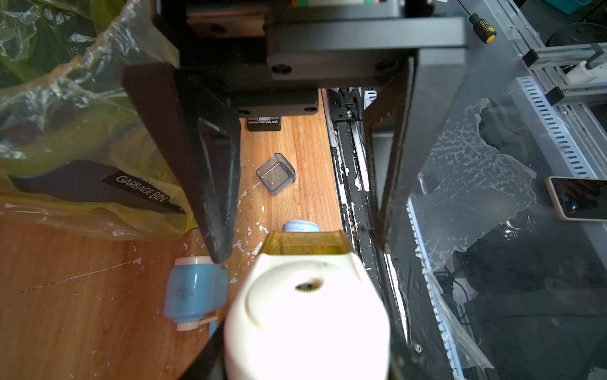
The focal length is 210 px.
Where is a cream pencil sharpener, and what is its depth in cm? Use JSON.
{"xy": [305, 313], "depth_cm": 5.7}
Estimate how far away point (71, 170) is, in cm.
14.9
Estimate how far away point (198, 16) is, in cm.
6.8
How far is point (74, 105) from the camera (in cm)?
11.3
